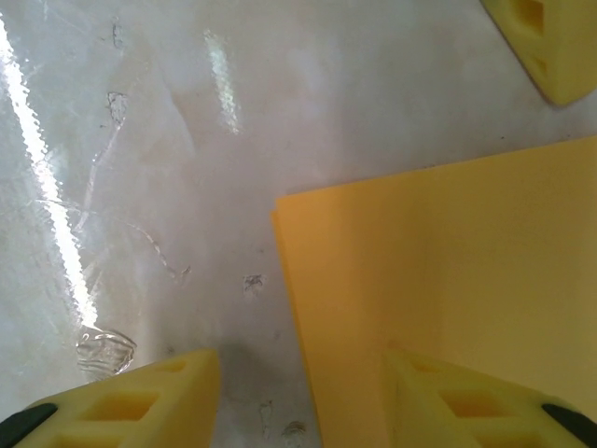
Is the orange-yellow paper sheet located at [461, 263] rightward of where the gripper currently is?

Yep.

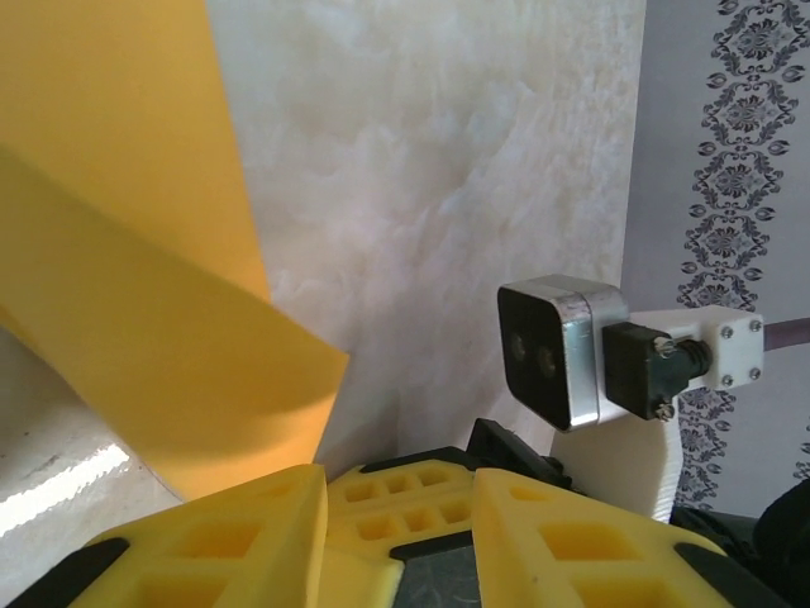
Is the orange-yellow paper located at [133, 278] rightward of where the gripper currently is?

Nope.

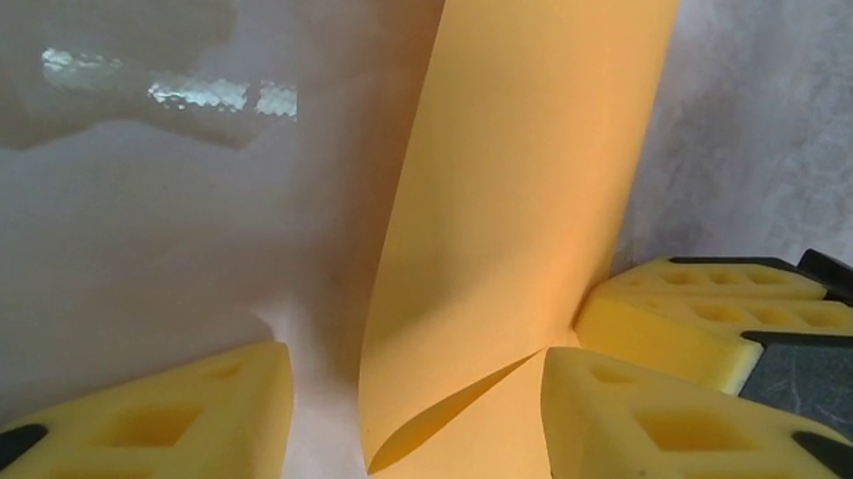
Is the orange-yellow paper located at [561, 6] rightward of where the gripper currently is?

Yep.

